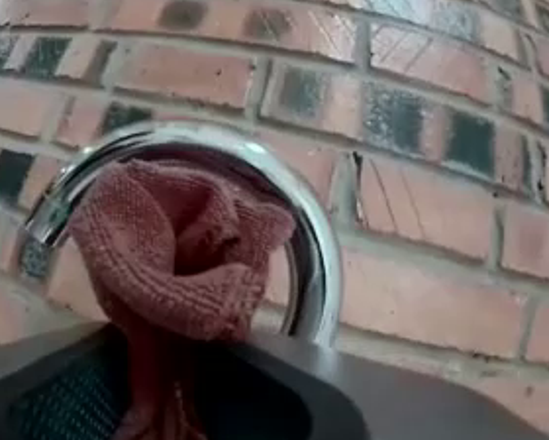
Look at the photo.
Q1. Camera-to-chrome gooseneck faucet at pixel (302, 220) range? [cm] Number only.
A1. 12.3

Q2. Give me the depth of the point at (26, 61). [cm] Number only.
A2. 19.7

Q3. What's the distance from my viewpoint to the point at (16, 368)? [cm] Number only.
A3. 5.2

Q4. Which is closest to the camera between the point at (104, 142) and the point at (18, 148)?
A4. point at (104, 142)

